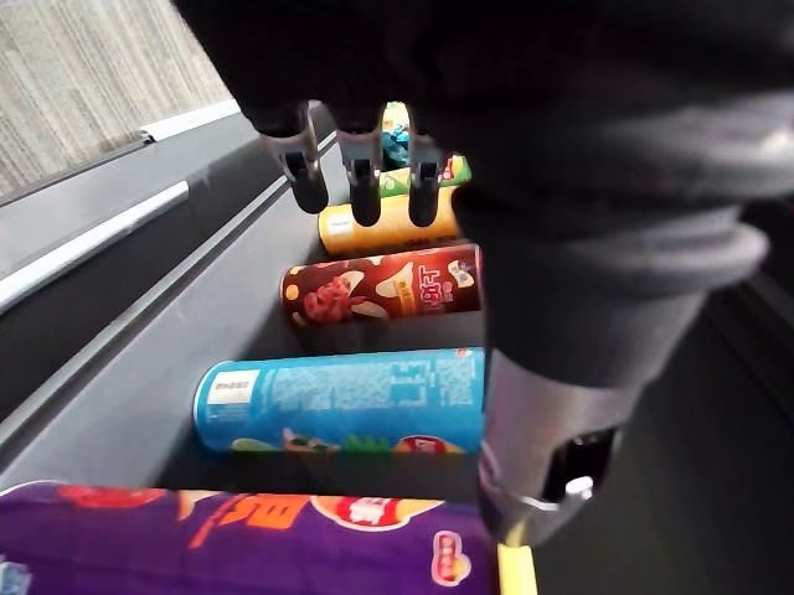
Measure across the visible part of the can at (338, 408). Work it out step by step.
Real span ≈ 5.5 cm
Opposite edges: (338, 356), (338, 451)
Span in pixels = 451 - 356 = 95 px
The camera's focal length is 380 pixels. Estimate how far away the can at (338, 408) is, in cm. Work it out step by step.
Distance = focal length * real span / span in pixels = 380 * 5.5 / 95 = 22.0 cm
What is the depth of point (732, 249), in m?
0.052
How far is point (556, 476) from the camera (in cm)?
7.5
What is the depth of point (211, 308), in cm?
26.0
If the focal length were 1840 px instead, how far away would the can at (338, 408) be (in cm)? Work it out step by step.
Distance = focal length * real span / span in pixels = 1840 * 5.5 / 95 = 106.5 cm
